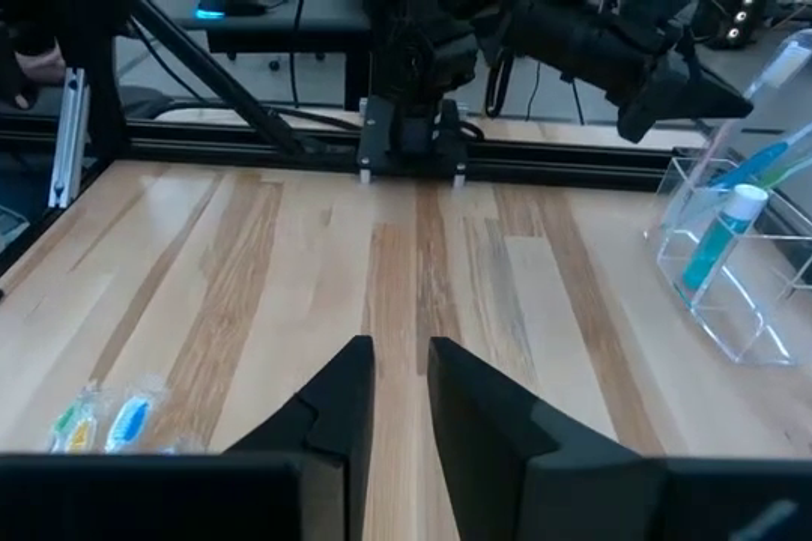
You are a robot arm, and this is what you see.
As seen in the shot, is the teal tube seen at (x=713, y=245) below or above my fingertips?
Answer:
above
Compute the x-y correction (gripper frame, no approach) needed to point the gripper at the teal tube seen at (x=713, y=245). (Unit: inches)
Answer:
11.3 in right, 2.6 in down
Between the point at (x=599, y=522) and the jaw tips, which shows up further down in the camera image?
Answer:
the point at (x=599, y=522)
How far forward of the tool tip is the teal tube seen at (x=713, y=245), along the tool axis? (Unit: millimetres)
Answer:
292 mm
